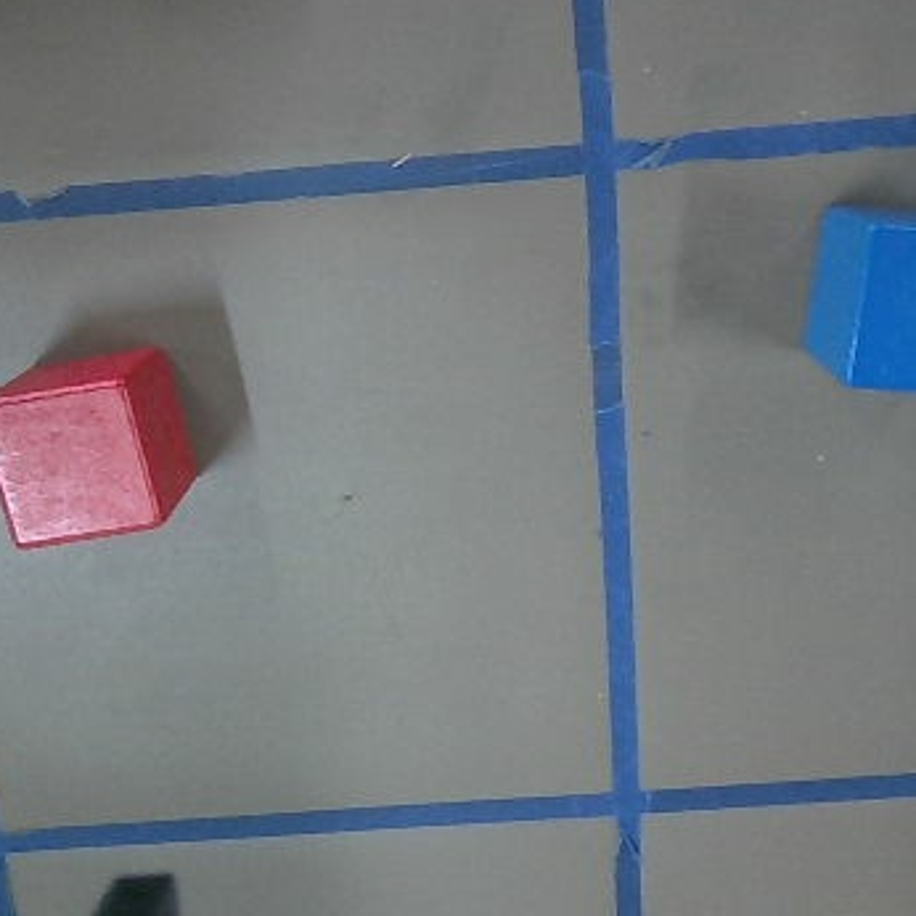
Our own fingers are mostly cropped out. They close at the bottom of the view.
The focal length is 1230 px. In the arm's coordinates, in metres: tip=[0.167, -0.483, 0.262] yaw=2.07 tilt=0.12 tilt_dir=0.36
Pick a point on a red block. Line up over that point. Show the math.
Red block: pixel (88, 448)
Where the gripper would land: (503, 439)
Gap right in the image ~ -0.126 m
Gap up in the image ~ 0.012 m
Image right, in the arm's axes = (cos(yaw), sin(yaw)) = (cos(2.07), sin(2.07)) = (-0.479, 0.878)
Image up, in the arm's axes = (-sin(yaw), cos(yaw)) = (-0.878, -0.479)
Move = gap right * image right + gap up * image up = -0.126 * (-0.479, 0.878) + 0.012 * (-0.878, -0.479) = (0.050, -0.116) m
Target = tip + move = (0.167, -0.483) + (0.050, -0.116) = (0.217, -0.599) m
Distance to move = sqrt(0.050**2 + (-0.116)**2) = 0.126 m
Lined up already (within 0.02 m)? 0.126 >= 0.02, so no
